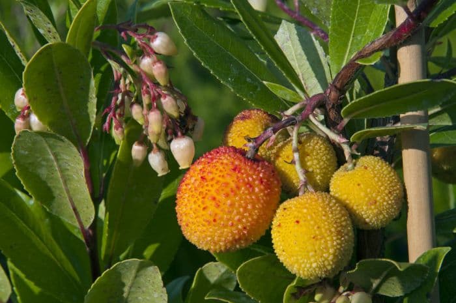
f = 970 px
Need to know how long the fruit cluster at pixel (299, 221) is before moving on. Answer in cm. Roughly is fine.
=> 5 cm.
how far the green leaf at pixel (129, 198) from the unopened bud at pixel (183, 150)
1. 4 cm 2. 6 cm 3. 3 cm
=> 3
Is the green leaf at pixel (129, 198) nearer to the camera than the fruit cluster at pixel (299, 221), or the other way round?
1. the green leaf 2. the fruit cluster
=> 2
